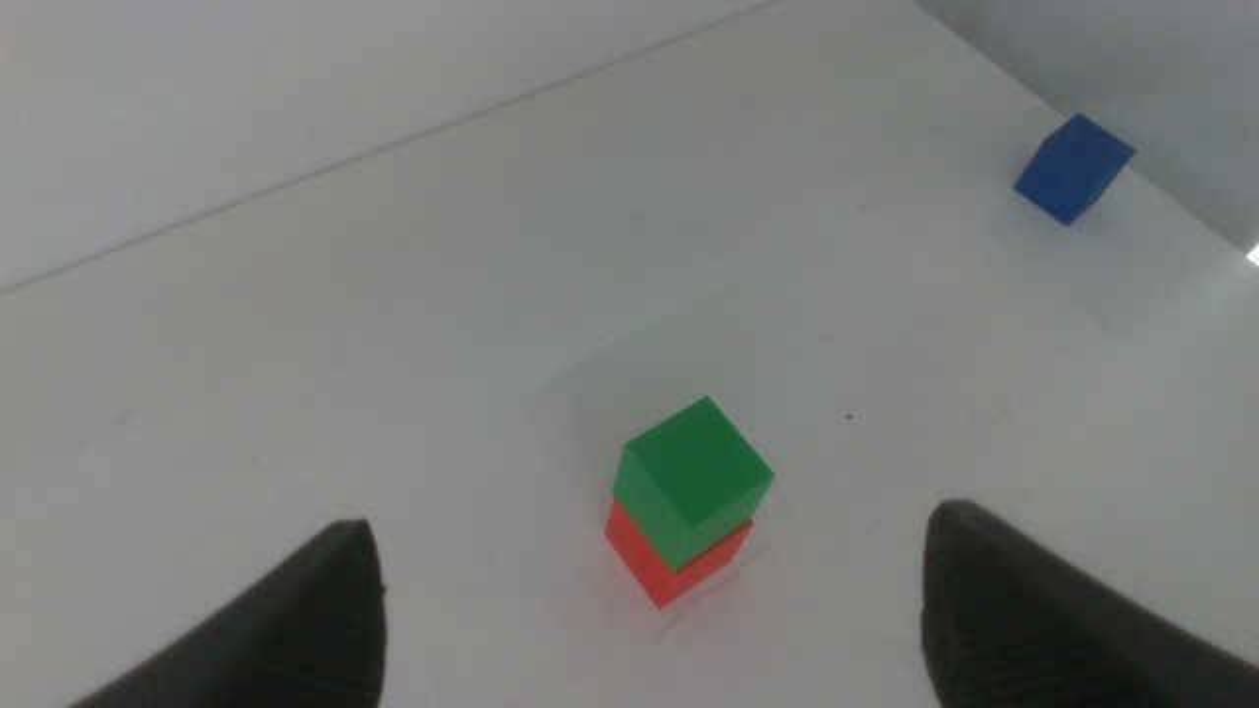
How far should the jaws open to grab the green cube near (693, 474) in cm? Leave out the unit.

6.7

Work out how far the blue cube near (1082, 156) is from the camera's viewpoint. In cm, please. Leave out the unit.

65.0

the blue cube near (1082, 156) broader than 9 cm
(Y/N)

N

